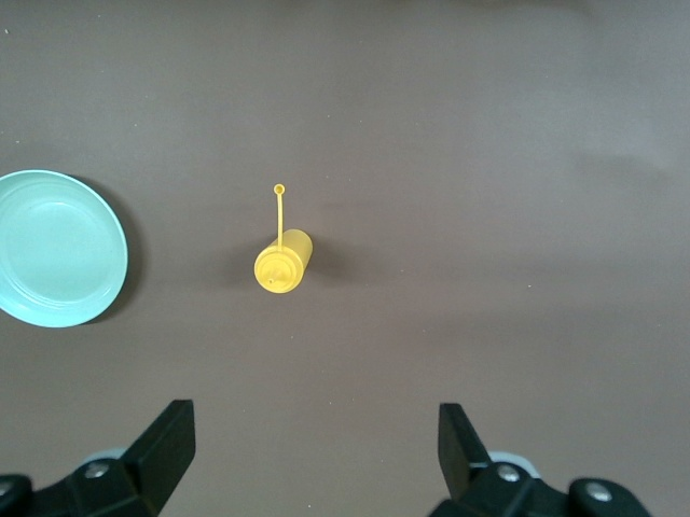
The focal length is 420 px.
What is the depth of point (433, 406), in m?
0.582
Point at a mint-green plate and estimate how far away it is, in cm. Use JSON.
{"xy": [63, 245], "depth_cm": 53.1}
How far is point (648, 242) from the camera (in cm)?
54.1
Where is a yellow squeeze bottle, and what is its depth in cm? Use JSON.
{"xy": [281, 263], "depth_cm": 39.0}
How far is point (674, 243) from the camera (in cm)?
54.2
